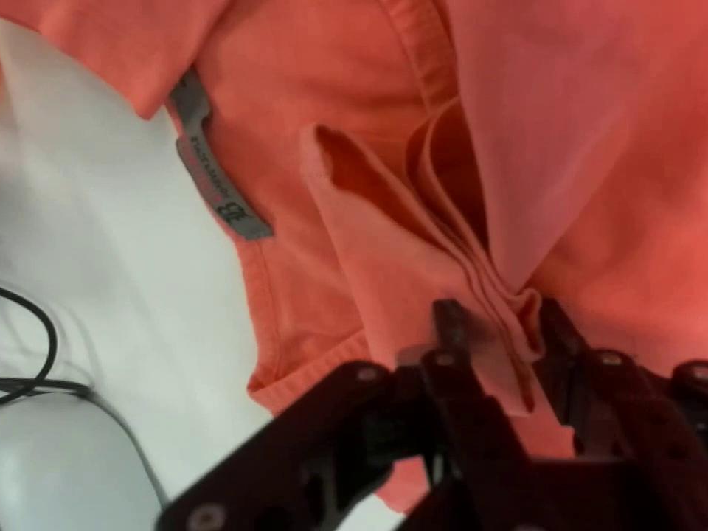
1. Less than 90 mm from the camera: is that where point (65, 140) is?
no
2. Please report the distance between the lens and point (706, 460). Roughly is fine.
about 83 mm
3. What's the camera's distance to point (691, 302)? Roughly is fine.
about 150 mm
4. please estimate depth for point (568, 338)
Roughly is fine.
about 137 mm
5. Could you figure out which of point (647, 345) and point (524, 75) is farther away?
point (647, 345)
